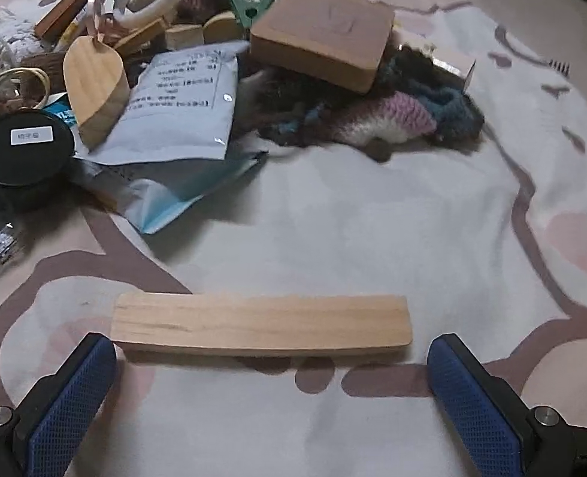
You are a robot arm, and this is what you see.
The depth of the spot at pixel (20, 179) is 11.4 centimetres.
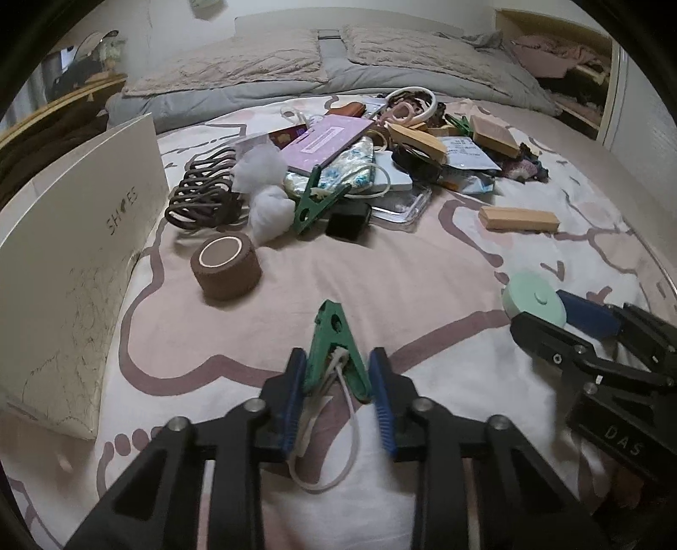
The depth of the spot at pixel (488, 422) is 6.5 centimetres.
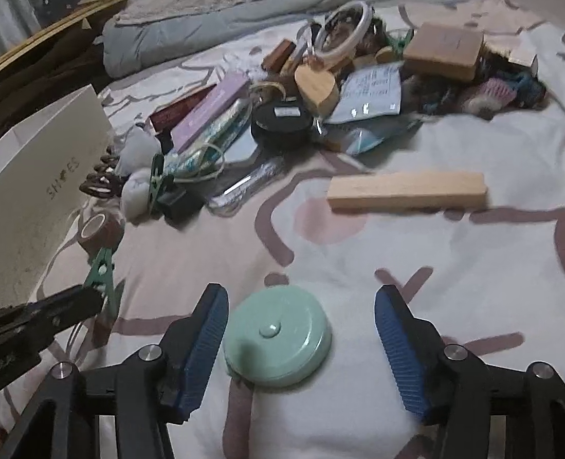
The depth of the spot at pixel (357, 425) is 10.0 centimetres.
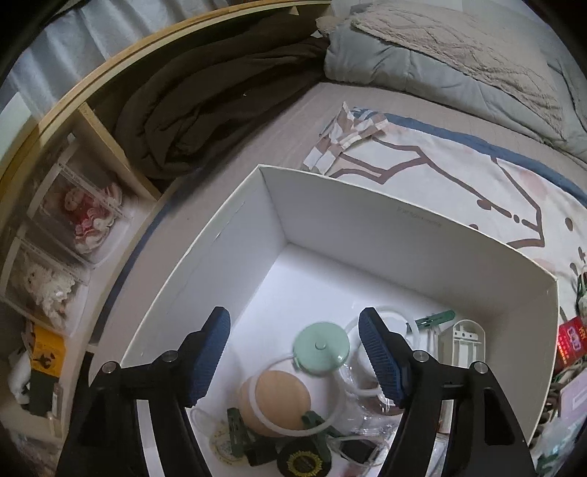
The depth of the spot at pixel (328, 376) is 18.5 centimetres.
